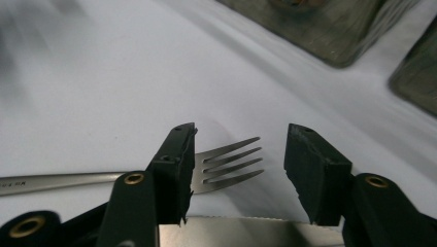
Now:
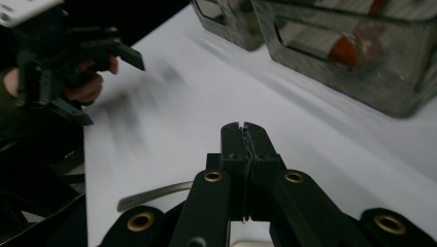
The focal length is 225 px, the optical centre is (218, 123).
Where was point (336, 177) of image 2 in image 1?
[274, 134]
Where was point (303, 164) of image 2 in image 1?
[239, 120]
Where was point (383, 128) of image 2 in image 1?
[323, 78]
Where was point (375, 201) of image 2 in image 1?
hidden
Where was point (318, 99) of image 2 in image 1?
[257, 44]
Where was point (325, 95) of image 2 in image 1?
[263, 40]
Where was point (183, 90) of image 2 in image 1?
[86, 26]
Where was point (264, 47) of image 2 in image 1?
out of view
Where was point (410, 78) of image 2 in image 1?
[360, 20]
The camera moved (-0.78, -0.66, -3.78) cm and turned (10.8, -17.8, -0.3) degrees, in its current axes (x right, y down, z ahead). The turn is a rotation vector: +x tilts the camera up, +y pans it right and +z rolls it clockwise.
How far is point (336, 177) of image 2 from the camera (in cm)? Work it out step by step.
In image 1: (274, 134)
Lens distortion: small
With the camera's turn undone = (274, 134) rotated by (-10.8, 17.8, 0.3) degrees = (361, 183)
Disparity in x = 361 - 336 = 25 px
Pixels from centre = 361 - 218 = 143 px
Depth = (focal length * move right - pixels from centre * move ahead) / disparity = (225 * (-0.78) - 143 * (-3.78)) / 25 = (-175.5 - (-540.54)) / 25 = 365.04 / 25 = 14.6 cm
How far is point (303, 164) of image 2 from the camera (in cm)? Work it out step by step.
In image 1: (239, 120)
Lens distortion: small
With the camera's turn undone = (239, 120) rotated by (-10.8, 17.8, 0.3) degrees = (315, 165)
Disparity in x = 315 - 303 = 12 px
Pixels from centre = 315 - 218 = 97 px
Depth = (focal length * move right - pixels from centre * move ahead) / disparity = (225 * (-0.78) - 97 * (-3.78)) / 12 = (-175.5 - (-366.66)) / 12 = 191.16 / 12 = 15.9 cm
